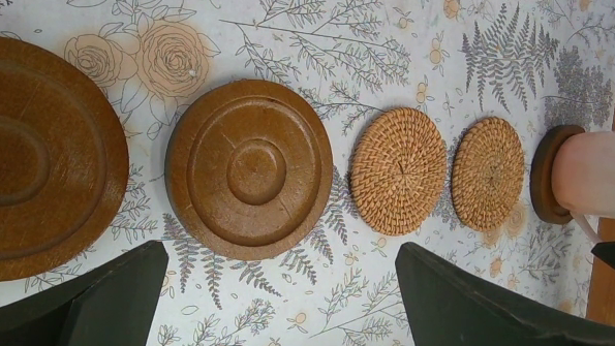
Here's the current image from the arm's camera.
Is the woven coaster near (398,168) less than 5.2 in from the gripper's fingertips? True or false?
false
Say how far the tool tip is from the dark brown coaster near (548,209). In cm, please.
39.0 cm
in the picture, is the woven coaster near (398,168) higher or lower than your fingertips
higher
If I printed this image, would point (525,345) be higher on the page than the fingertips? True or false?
false
